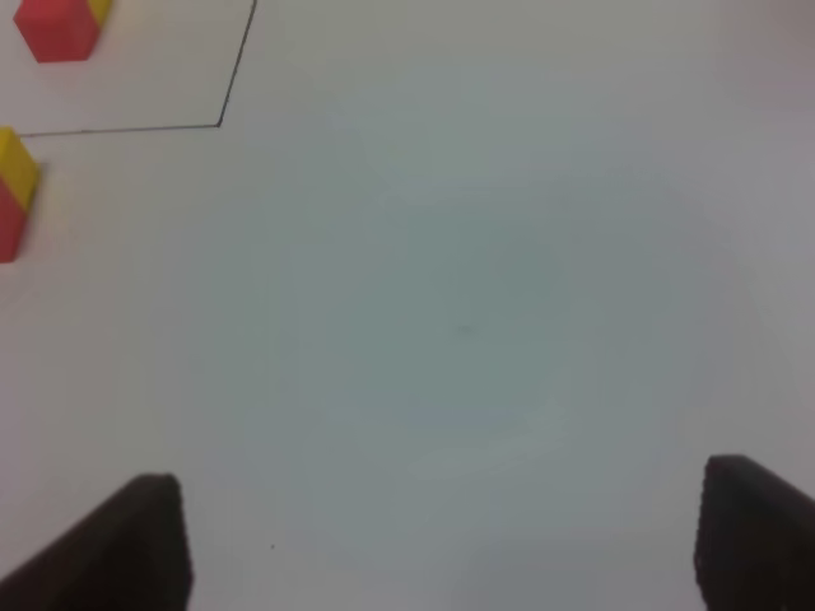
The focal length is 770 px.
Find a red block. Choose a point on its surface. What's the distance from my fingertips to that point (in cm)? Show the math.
Where the fingertips would meet: pixel (426, 499), depth ≈ 12.0 cm
Red block: pixel (57, 28), depth ≈ 57.3 cm
Ahead = object depth - fingertip depth = 57.3 - 12.0 = 45.3 cm
Right of the fingertips ≈ -26.0 cm
Down from the fingertips ≈ -23.3 cm
Straight-line distance = √(ahead² + right² + down²) = √(45.3² + (-26.0)² + (-23.3)²) = 57.2 cm
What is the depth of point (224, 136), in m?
0.528
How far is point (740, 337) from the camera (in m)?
0.397
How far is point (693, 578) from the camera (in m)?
0.328
